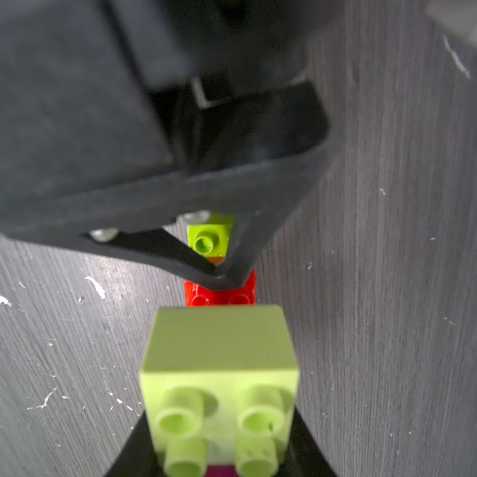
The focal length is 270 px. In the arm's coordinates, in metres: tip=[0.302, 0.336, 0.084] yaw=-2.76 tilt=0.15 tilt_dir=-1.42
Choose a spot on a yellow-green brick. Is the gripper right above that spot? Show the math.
Yellow-green brick: pixel (219, 355)
Going straight down, the gripper lands at: (226, 290)
Gap right in the image ≈ -0.003 m
Gap up in the image ≈ 0.040 m (as if seen from straight overhead; perspective puts the point's pixel below the landing spot)
Image right, in the arm's axes = (cos(yaw), sin(yaw)) = (cos(-2.76), sin(-2.76)) = (-0.928, -0.372)
Image up, in the arm's axes = (-sin(yaw), cos(yaw)) = (0.372, -0.928)
Move = gap right × image right + gap up × image up = -0.003 × (-0.928, -0.372) + 0.040 × (0.372, -0.928) = (0.018, -0.036) m
Goal = tip + move = (0.302, 0.336) + (0.018, -0.036) = (0.320, 0.300) m
Length of the move = √(0.018² + (-0.036)²) = 0.040 m
Lined up (within 0.02 m)? 0.040 ≥ 0.02, so no
